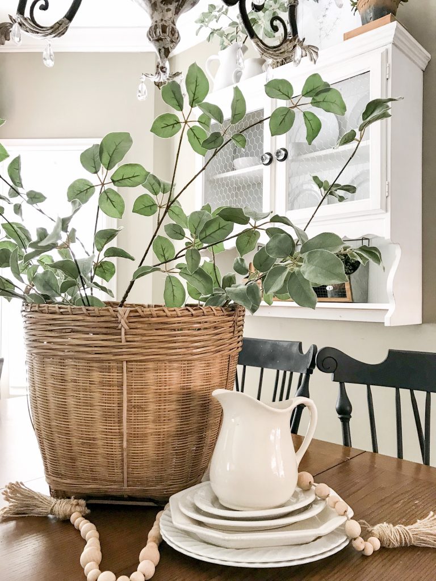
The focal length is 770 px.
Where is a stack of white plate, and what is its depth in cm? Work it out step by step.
Pixel: (252, 529)
Opposite edges: (160, 526), (345, 534)
Size in the image = sqrt((345 - 160)^2 + (534 - 526)^2) = 185 px
Actual size: about 24.9 cm
Depth = focal length * actual size / size in the image = 770 * 24.9 / 185 = 103.6 cm
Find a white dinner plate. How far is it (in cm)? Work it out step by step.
Pixel: (251, 554)
Opposite edges: (162, 537), (343, 547)
Size in the image = sqrt((343 - 162)^2 + (547 - 537)^2) = 181 px
Actual size: about 23.7 cm
Depth = focal length * actual size / size in the image = 770 * 23.7 / 181 = 100.8 cm
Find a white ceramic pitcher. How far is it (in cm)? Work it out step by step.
Pixel: (257, 451)
Opposite edges: (246, 509), (265, 403)
Size in the image = sqrt((265 - 246)^2 + (509 - 403)^2) = 108 px
Actual size: about 15.1 cm
Depth = focal length * actual size / size in the image = 770 * 15.1 / 108 = 107.7 cm
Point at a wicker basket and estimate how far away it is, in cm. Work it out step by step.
Pixel: (127, 394)
Opposite edges: (38, 442), (242, 328)
Size in the image = sqrt((242 - 38)^2 + (442 - 328)^2) = 234 px
Actual size: about 34.8 cm
Depth = focal length * actual size / size in the image = 770 * 34.8 / 234 = 114.5 cm
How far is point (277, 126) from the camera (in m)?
1.163
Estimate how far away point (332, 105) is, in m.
1.169
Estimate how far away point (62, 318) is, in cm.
111.1
